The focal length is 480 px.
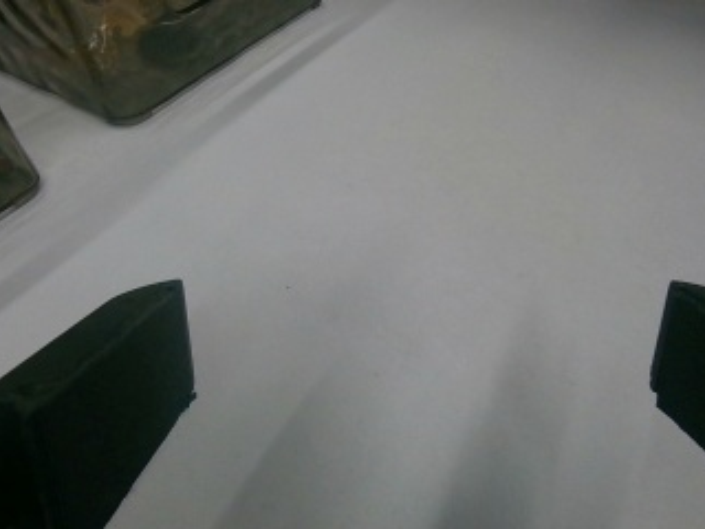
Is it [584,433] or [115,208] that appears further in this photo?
[115,208]

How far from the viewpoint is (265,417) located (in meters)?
0.126

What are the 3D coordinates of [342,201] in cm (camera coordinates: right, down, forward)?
(-0.3, -2.3, 17.8)

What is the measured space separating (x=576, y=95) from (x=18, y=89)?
0.256 metres

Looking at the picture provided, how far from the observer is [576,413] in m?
0.130

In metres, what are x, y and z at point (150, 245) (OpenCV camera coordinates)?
(-0.066, -0.006, 0.160)

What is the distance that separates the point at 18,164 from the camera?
16.3 cm

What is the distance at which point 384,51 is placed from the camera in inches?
9.80

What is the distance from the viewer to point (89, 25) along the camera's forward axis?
166 millimetres

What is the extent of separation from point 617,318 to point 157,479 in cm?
14.1

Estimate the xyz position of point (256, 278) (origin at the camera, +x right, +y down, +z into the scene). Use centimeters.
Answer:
(-3.0, 0.5, 15.4)

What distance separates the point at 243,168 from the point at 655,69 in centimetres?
23.3

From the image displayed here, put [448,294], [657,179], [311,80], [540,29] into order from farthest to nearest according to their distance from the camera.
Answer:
1. [540,29]
2. [311,80]
3. [657,179]
4. [448,294]

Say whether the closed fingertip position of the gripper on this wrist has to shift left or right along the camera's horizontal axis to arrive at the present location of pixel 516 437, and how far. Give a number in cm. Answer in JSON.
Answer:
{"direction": "right", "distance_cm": 2.8}

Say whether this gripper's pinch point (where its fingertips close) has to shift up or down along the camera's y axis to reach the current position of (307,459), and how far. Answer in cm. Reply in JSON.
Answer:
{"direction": "down", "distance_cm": 4.1}

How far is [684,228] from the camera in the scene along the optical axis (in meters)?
0.178

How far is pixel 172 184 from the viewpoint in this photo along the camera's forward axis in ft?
0.587

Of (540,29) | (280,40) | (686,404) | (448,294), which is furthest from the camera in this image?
(540,29)

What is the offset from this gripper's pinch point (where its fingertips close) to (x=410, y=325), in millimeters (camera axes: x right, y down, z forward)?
(3, 11, 33)

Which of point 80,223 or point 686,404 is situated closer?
point 686,404

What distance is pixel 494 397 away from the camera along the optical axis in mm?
132

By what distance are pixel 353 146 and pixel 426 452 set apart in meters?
0.125

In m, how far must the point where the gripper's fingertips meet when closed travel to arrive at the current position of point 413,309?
0.037

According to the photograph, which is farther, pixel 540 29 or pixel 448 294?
pixel 540 29

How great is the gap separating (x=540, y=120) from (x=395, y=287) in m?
0.124

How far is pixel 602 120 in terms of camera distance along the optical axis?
0.222 meters

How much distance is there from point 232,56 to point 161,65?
4.4 centimetres
